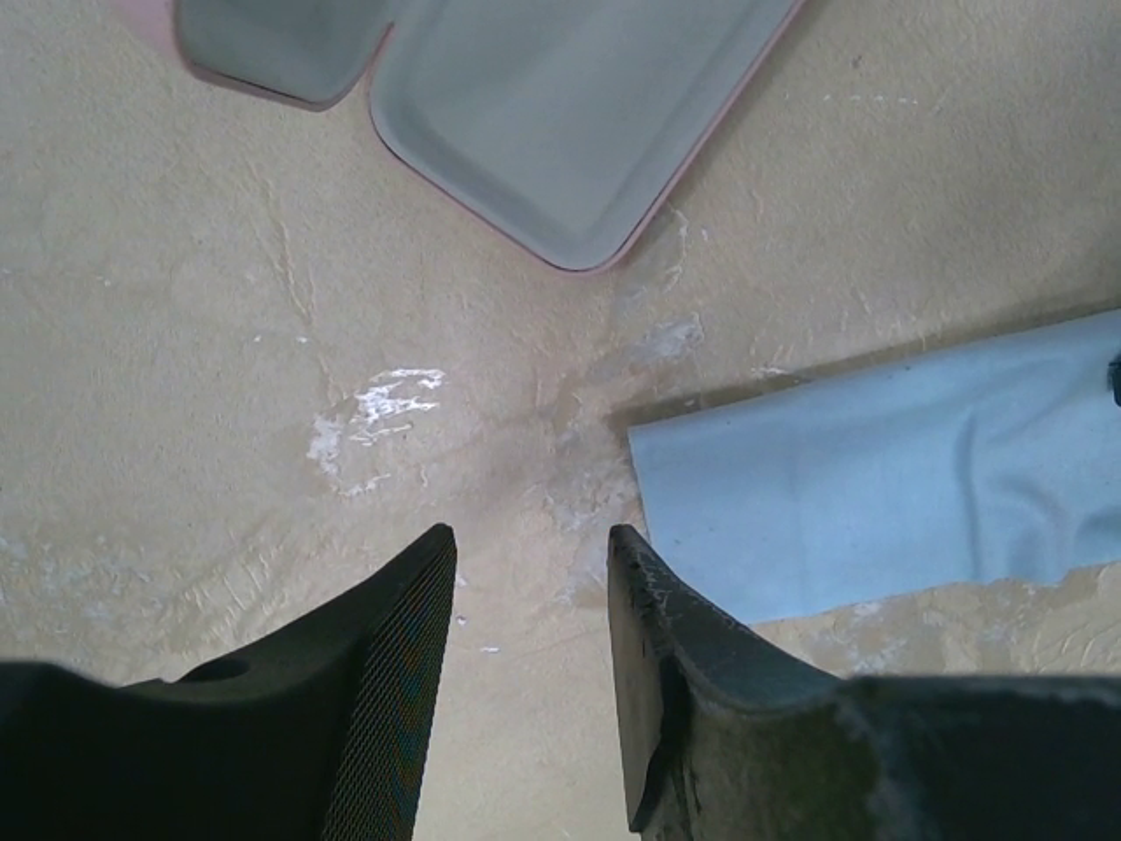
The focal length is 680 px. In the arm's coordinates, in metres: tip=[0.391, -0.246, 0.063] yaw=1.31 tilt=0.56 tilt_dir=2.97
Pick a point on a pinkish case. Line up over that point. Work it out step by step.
Pinkish case: pixel (554, 114)
Going straight down, the gripper lands at: (547, 472)
Error right in the image ~ 0.002 m
Error up in the image ~ 0.092 m
Image right, in the arm's axes = (cos(yaw), sin(yaw)) = (cos(1.31), sin(1.31)) = (0.258, 0.966)
Image up, in the arm's axes = (-sin(yaw), cos(yaw)) = (-0.966, 0.258)
Move = error right * image right + error up * image up = 0.002 * (0.258, 0.966) + 0.092 * (-0.966, 0.258) = (-0.088, 0.026) m
New position = tip + move = (0.391, -0.246) + (-0.088, 0.026) = (0.303, -0.220) m
Distance to move = sqrt((-0.088)**2 + 0.026**2) = 0.092 m
Lined up before moving (within 0.02 m)? 0.092 >= 0.02, so no
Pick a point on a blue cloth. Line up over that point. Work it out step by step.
Blue cloth: pixel (964, 463)
Going straight down, the gripper lands at: (547, 472)
Error right in the image ~ 0.113 m
Error up in the image ~ 0.005 m
Image right, in the arm's axes = (cos(yaw), sin(yaw)) = (cos(1.31), sin(1.31)) = (0.258, 0.966)
Image up, in the arm's axes = (-sin(yaw), cos(yaw)) = (-0.966, 0.258)
Move = error right * image right + error up * image up = 0.113 * (0.258, 0.966) + 0.005 * (-0.966, 0.258) = (0.024, 0.110) m
New position = tip + move = (0.391, -0.246) + (0.024, 0.110) = (0.415, -0.136) m
Distance to move = sqrt(0.024**2 + 0.110**2) = 0.113 m
Lined up before moving (within 0.02 m)? 0.113 >= 0.02, so no
